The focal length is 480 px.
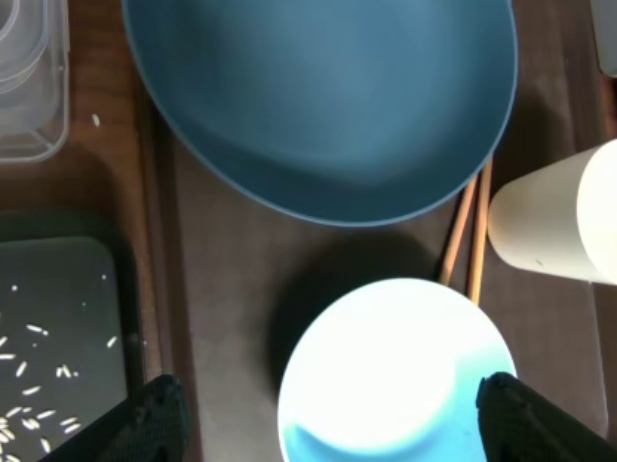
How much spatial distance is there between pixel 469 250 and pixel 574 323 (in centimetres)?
9.9

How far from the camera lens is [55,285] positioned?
226 millimetres

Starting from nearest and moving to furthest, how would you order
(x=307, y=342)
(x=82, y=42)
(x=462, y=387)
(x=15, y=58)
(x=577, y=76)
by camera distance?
(x=15, y=58)
(x=307, y=342)
(x=82, y=42)
(x=462, y=387)
(x=577, y=76)

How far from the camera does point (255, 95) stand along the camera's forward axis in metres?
0.260

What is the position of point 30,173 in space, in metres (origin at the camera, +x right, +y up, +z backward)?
(-0.128, 0.026, -0.227)

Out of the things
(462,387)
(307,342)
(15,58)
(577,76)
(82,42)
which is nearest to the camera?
(15,58)

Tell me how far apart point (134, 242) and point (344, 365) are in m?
0.127

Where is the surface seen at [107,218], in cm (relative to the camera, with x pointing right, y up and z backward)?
(-9.6, 0.6, -23.5)

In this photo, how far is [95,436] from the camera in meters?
0.072

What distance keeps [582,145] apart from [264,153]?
0.228 m

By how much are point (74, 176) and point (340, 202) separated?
0.128 m

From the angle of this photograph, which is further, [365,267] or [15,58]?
[365,267]

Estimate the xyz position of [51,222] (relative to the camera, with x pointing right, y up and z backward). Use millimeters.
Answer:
(-118, 4, -227)

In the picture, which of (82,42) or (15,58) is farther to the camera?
(82,42)

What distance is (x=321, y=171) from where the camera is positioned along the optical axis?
266 mm

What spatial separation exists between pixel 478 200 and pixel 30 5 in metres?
0.247

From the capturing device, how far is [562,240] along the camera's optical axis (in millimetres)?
232

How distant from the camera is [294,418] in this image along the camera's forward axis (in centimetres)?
24.0

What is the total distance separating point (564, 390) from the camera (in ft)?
1.025

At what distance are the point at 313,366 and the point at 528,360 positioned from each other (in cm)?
14.8

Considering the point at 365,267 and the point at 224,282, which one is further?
the point at 365,267

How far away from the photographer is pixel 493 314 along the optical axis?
11.76 inches

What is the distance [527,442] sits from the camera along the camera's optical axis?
0.233 feet
